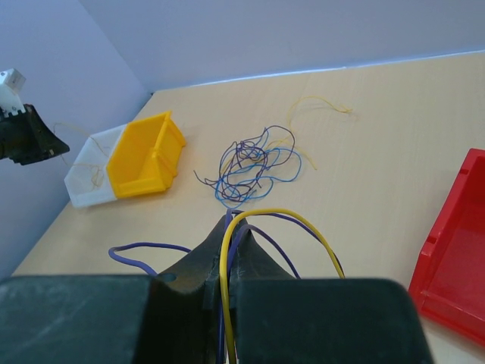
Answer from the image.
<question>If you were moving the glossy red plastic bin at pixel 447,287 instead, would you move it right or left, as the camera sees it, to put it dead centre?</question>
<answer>Left</answer>
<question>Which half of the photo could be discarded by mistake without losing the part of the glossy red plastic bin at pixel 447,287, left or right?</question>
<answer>Left</answer>
